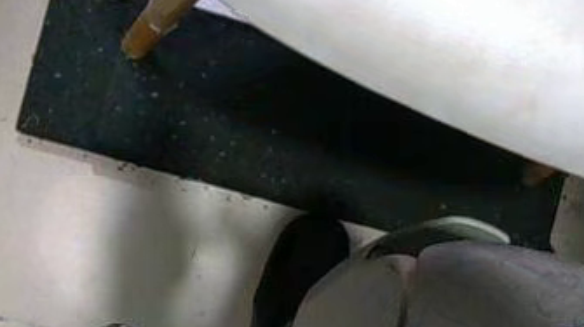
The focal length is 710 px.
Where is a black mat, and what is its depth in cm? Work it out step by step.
Position in the image: (248, 122)
Edge pixels: (37, 51), (556, 197)
Apparent span = √((556 - 37)² + (197 - 51)²) = 539 px
Real span ≈ 47.7 cm
Depth = focal length · real span / apparent span = 710 · 47.7 / 539 = 62.8 cm
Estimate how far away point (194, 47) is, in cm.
59.2
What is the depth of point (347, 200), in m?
0.624
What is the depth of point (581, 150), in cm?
22.3
